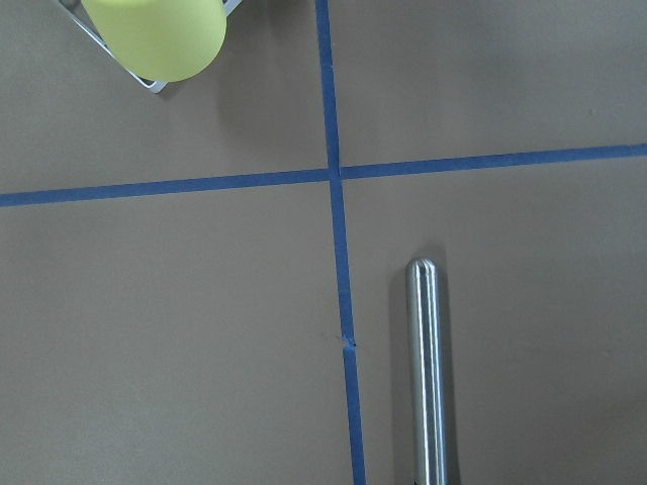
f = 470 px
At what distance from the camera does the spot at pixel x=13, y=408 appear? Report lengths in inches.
about 14.9 in

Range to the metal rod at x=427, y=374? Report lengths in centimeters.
about 36.1 cm

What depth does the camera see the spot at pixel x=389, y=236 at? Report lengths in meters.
about 0.373 m

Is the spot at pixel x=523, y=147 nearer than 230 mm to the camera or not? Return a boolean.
false

